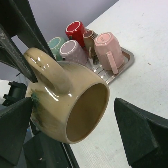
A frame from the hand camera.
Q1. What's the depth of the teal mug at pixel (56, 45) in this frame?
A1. ~55.9 cm.

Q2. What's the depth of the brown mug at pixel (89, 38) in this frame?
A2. ~50.0 cm.

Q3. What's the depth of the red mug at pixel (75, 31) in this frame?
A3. ~56.1 cm.

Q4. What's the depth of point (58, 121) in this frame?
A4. ~13.3 cm.

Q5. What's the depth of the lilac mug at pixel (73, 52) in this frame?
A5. ~49.8 cm.

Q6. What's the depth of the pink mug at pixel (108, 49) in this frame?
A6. ~41.4 cm.

